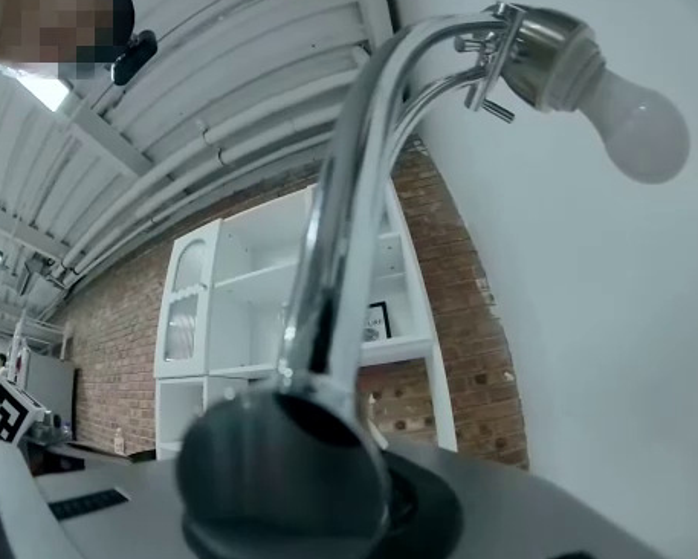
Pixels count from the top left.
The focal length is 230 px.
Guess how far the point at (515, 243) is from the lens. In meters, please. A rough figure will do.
0.61 meters
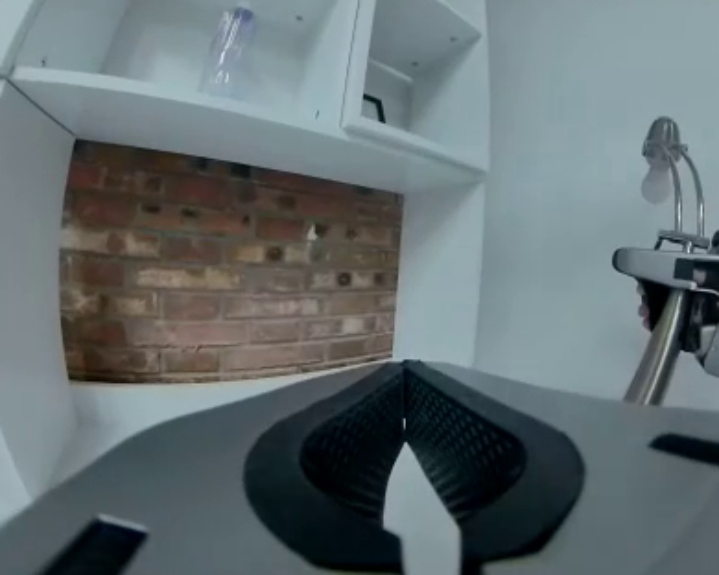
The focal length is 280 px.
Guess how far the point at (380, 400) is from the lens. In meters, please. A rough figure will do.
0.10 meters
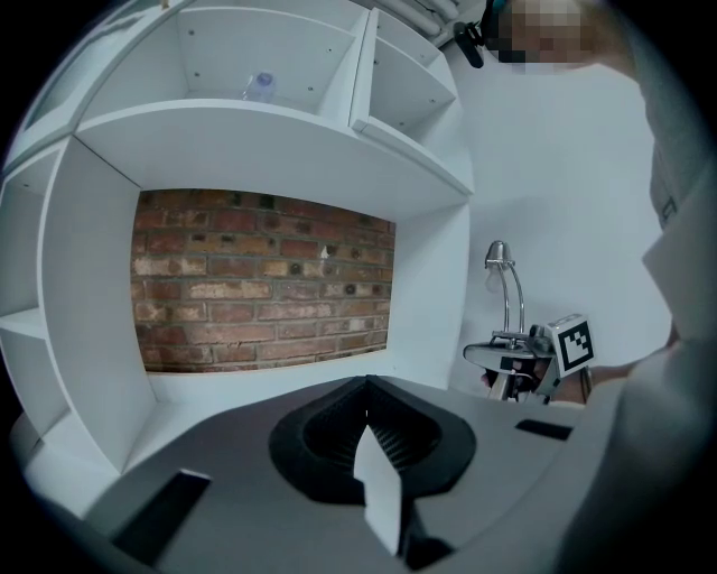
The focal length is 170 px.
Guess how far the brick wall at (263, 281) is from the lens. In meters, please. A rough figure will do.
0.41 meters
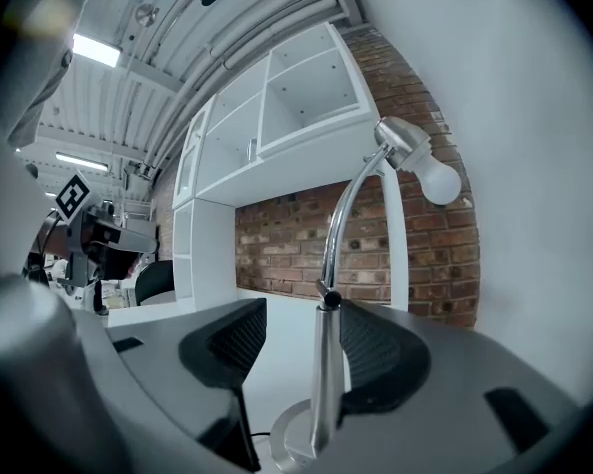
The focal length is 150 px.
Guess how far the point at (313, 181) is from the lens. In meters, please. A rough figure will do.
0.50 meters
